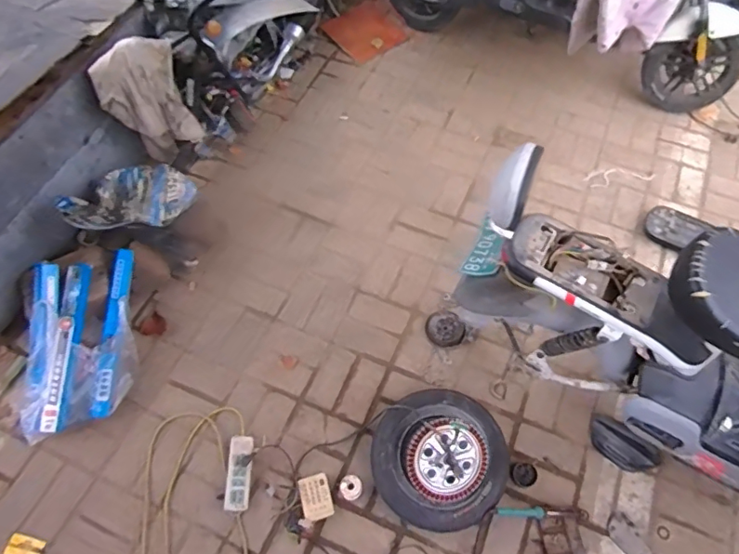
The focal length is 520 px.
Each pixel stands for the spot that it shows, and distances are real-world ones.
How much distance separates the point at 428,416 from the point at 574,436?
415mm

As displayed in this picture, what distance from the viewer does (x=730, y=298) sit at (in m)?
0.831

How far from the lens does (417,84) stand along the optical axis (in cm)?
205.5

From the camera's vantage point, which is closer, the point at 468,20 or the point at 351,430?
the point at 351,430

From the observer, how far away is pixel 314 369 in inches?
59.93

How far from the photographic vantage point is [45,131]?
150.1cm

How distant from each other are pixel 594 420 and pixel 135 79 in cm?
158.9

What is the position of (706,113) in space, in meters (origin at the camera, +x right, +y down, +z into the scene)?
(1.266, -0.613, 1.898)

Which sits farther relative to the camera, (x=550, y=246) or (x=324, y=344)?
(x=324, y=344)

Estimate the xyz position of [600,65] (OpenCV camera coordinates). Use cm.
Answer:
(94.0, -85.7, 206.6)

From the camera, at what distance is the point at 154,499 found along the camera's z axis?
1370 millimetres

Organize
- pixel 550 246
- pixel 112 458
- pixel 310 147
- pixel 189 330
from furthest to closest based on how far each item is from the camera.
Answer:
pixel 310 147, pixel 189 330, pixel 112 458, pixel 550 246

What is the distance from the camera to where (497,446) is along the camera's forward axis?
1.304 metres

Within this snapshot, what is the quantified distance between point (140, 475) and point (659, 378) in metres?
1.311

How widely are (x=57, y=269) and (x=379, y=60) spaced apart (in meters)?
1.398

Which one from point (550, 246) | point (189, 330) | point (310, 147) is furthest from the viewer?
point (310, 147)

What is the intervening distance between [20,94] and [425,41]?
4.802 ft

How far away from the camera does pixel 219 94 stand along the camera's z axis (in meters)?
1.797

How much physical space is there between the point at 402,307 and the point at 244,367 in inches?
19.80

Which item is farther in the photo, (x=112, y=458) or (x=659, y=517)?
(x=112, y=458)

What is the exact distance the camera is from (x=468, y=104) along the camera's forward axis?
200.8cm

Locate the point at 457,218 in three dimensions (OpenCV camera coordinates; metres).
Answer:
(0.302, -0.197, 1.754)

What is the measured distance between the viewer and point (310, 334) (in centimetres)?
157.6
